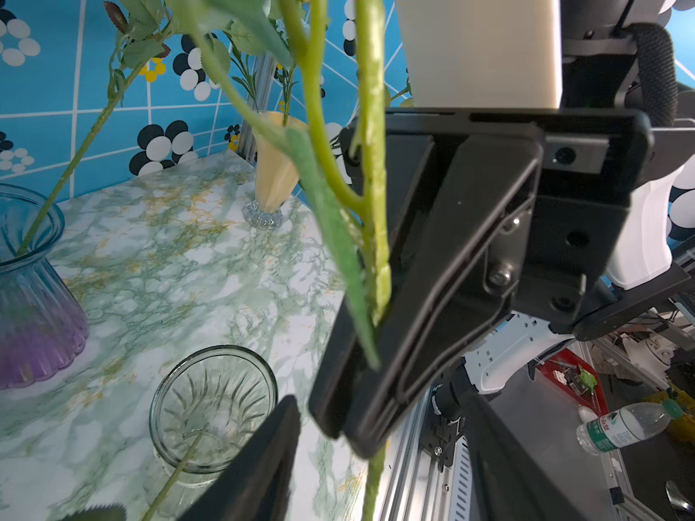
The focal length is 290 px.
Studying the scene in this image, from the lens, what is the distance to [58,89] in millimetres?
467

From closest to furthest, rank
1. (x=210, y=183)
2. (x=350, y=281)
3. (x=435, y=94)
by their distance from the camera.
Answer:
1. (x=350, y=281)
2. (x=435, y=94)
3. (x=210, y=183)

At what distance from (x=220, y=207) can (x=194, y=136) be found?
0.180 meters

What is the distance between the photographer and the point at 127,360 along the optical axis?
1.520 ft

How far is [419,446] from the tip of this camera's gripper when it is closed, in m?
0.550

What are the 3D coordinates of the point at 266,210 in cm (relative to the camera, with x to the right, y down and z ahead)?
(-18.6, -11.3, 70.9)

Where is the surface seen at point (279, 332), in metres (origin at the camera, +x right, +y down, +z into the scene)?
(-0.124, 0.128, 0.582)

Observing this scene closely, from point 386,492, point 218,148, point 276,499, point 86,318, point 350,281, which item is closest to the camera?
point 350,281

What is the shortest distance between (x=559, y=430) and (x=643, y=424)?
168 mm

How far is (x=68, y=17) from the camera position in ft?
1.380

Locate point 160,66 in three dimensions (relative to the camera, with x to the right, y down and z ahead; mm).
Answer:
(-345, -341, 565)

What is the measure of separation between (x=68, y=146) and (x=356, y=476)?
69.8cm

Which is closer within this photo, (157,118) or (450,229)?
(450,229)

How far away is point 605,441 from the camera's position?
656 millimetres

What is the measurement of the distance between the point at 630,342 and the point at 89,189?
5.445 feet

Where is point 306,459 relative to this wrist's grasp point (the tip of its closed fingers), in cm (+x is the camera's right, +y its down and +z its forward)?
(-7.0, 23.9, 37.2)

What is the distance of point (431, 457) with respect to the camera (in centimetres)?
54.8

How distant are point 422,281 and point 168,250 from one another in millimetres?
638

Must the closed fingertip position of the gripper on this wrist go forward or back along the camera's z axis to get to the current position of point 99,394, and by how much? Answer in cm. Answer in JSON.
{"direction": "forward", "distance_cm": 33.2}

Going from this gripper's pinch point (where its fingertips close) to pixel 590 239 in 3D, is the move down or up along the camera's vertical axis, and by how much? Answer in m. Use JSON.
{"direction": "up", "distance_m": 0.052}

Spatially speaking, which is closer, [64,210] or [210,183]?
[64,210]

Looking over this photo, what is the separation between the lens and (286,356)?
55.9 centimetres

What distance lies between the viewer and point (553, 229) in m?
0.095

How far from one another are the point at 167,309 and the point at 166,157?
14.58 inches

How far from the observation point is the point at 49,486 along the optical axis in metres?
0.365

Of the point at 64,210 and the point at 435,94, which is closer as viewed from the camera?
the point at 435,94

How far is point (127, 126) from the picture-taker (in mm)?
592
